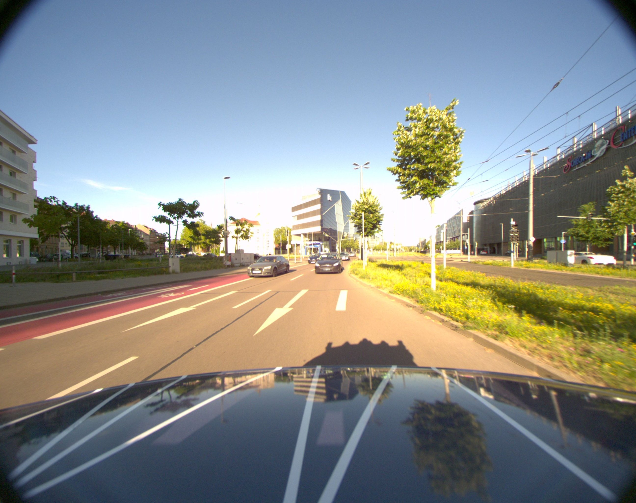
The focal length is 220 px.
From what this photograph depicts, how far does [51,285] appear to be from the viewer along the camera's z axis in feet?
37.6

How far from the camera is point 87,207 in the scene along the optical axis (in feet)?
151

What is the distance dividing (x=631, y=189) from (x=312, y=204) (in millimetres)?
69056

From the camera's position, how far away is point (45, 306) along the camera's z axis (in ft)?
26.2

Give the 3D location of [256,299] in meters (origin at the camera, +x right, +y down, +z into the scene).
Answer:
(-2.34, 1.68, 8.27)

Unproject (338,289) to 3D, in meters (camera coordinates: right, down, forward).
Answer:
(0.83, 1.53, 9.58)

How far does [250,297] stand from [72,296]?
734cm

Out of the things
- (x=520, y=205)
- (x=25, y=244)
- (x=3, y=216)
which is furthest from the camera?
(x=520, y=205)

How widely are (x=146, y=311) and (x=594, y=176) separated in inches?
2650

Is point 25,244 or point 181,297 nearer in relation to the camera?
point 181,297

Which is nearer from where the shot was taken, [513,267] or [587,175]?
[513,267]

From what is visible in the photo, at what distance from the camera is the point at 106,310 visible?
23.7ft

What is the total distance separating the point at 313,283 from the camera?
462 inches

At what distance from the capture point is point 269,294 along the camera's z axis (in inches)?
361

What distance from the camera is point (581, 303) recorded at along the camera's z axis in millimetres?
6721

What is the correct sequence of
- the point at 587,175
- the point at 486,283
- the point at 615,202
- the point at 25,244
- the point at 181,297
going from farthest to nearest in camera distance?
the point at 587,175 > the point at 25,244 > the point at 615,202 > the point at 486,283 > the point at 181,297

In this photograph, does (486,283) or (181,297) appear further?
(486,283)

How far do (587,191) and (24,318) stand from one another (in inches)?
2815

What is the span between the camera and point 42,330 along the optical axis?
17.7 feet

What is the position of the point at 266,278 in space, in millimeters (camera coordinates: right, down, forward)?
(-3550, 1603, 14895)

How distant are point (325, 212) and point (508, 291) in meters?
68.3

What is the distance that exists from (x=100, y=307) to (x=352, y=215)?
1555 centimetres

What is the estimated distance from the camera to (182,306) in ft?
24.4
